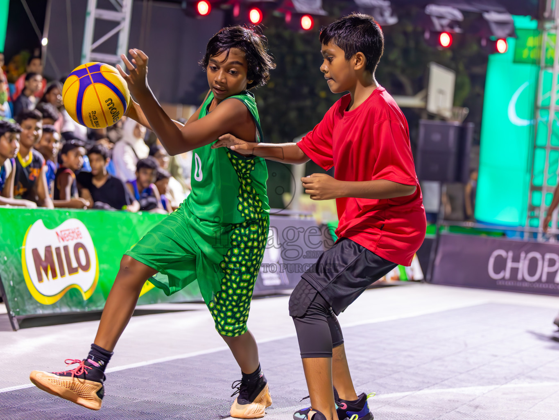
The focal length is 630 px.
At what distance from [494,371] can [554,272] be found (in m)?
7.15

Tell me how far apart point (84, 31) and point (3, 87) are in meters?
3.83

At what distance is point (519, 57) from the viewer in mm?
16403

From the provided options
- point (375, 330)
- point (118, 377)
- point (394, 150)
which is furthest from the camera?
point (375, 330)

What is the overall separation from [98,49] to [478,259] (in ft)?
26.9

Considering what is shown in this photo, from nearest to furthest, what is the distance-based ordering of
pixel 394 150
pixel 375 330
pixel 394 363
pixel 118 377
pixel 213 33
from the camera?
pixel 394 150 → pixel 118 377 → pixel 394 363 → pixel 375 330 → pixel 213 33

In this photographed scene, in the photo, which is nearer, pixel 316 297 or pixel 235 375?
pixel 316 297

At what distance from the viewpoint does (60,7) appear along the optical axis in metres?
12.1

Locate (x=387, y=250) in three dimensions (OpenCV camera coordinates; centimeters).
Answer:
(48, 18, 277)

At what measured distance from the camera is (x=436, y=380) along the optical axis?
14.6 ft

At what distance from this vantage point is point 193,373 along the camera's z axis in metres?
4.19

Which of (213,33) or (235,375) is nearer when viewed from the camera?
(235,375)

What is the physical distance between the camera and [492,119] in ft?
54.9

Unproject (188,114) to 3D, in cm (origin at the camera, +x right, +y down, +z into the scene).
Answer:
(-213, -224, 1475)

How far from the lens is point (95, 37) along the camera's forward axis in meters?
12.0

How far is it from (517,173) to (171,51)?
9176mm

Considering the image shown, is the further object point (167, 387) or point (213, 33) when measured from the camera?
point (213, 33)

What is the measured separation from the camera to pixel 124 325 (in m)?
2.93

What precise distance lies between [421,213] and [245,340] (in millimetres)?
1145

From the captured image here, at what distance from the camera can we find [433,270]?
1210 centimetres

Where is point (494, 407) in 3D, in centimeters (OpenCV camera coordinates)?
(131, 120, 382)

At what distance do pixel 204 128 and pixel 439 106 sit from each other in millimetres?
15035

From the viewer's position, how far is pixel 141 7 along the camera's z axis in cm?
1372
